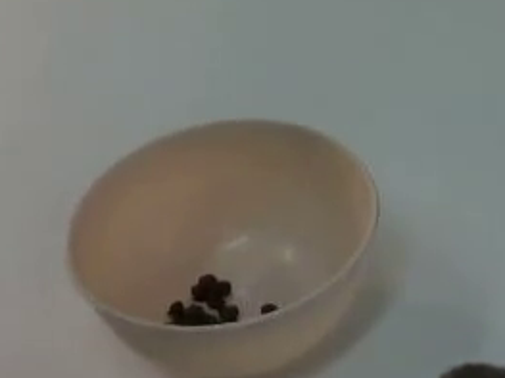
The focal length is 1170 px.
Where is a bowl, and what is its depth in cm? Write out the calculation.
Location: (237, 198)
Endpoints: (130, 342), (332, 140)
Size in pixels = sqrt((332 - 130)**2 + (342 - 140)**2) = 286 px
Physical size ~ 14.1 cm
Distance from the camera = focal length * physical size / size in pixels = 1170 * 14.1 / 286 = 57.7 cm
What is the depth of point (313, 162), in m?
0.594
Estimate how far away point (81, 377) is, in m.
0.560
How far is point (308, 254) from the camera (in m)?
0.608
